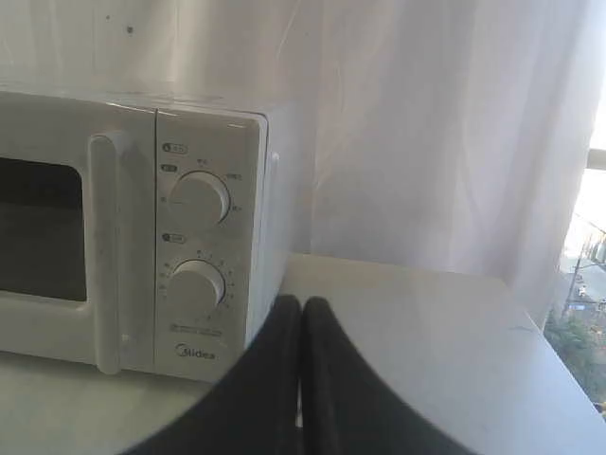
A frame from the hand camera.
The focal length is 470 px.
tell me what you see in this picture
a white midea microwave with two knobs sits on a pale surface in front of a sheer curtain, with dark gripper fingers at the bottom of the view.
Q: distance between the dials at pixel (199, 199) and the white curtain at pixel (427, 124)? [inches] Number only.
16.0
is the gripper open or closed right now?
the gripper looks closed.
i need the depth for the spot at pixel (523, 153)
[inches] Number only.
25.5
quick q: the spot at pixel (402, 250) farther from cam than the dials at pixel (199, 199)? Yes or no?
yes
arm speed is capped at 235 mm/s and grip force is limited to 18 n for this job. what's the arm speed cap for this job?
235 mm/s
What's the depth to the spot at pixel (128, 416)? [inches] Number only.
15.4
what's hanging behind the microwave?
a pale, sheer curtain is hanging behind it.
